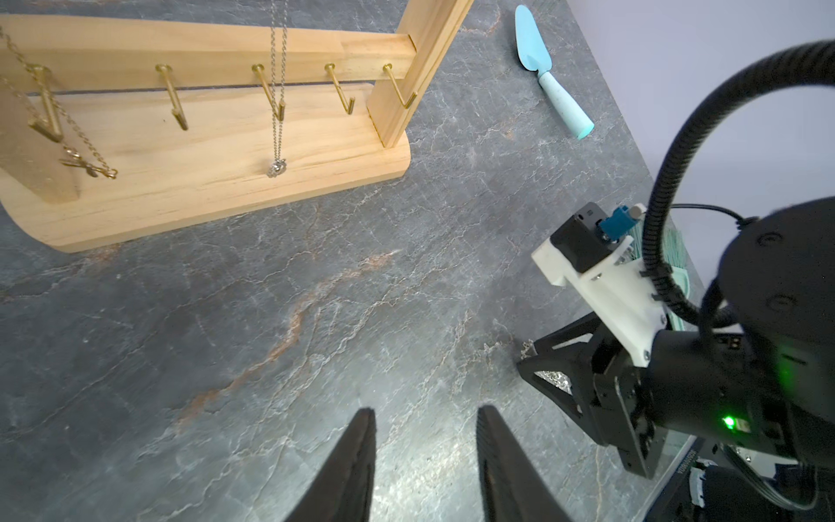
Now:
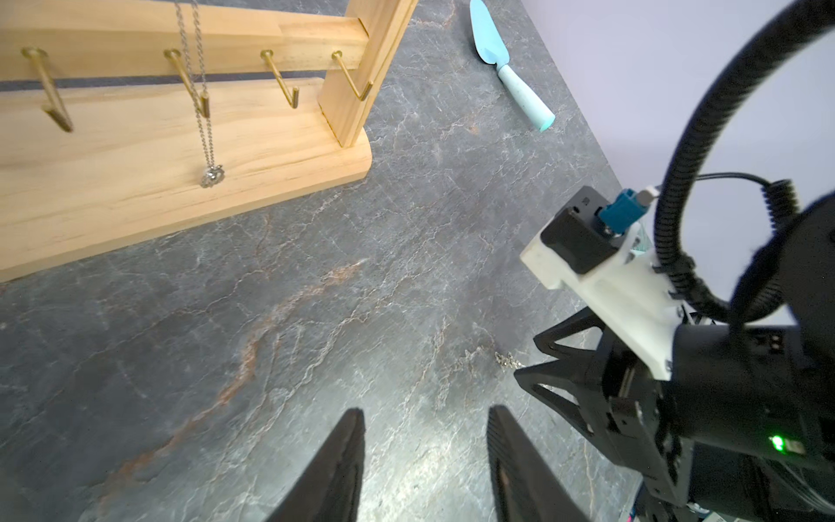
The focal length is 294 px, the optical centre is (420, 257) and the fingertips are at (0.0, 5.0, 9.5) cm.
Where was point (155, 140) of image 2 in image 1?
[233, 135]
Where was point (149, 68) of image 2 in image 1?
[240, 78]
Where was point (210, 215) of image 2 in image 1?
[271, 200]
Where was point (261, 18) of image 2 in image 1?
[328, 38]
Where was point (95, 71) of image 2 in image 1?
[202, 81]
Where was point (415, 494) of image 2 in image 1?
[427, 465]
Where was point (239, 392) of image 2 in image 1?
[286, 352]
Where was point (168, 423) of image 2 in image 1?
[229, 369]
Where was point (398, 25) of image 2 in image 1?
[443, 41]
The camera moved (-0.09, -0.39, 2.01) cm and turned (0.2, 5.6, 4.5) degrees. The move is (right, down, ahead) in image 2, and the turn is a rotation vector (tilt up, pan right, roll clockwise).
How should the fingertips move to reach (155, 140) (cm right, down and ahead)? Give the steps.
In image 1: (233, 135)
Lens distortion: small
With the camera's turn undone = (233, 135) rotated by (-0.2, -5.6, -4.5) degrees = (180, 145)
Shift in x = 180 - 155 = 25 px
Pixels from centre = 180 - 420 = -240 px
Depth = (focal length * move right - pixels from centre * move ahead) / shift = (294 * (-0.09) - (-240) * 2.01) / 25 = (-26.46 - (-482.4)) / 25 = 455.94 / 25 = 18.2 cm
Right of the camera: about -16.5 cm
Down from the camera: about -6.8 cm
Offset = (right, down, depth) - fingertips = (-16.5, -6.8, 18.2) - (0.0, 5.0, 9.5) = (-16.5, -11.8, 8.7) cm
Between the fingers? no
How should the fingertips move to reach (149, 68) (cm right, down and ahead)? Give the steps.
In image 1: (240, 78)
Lens distortion: small
With the camera's turn undone = (240, 78) rotated by (-0.2, -5.6, -4.5) degrees = (183, 84)
Shift in x = 183 - 149 = 34 px
Pixels from centre = 183 - 420 = -237 px
Depth = (focal length * move right - pixels from centre * move ahead) / shift = (294 * (-0.09) - (-237) * 2.01) / 34 = (-26.46 - (-476.37)) / 34 = 449.91 / 34 = 13.2 cm
Right of the camera: about -12.3 cm
Down from the camera: about -8.0 cm
Offset = (right, down, depth) - fingertips = (-12.3, -8.0, 13.2) - (0.0, 5.0, 9.5) = (-12.3, -13.0, 3.7) cm
Between the fingers? no
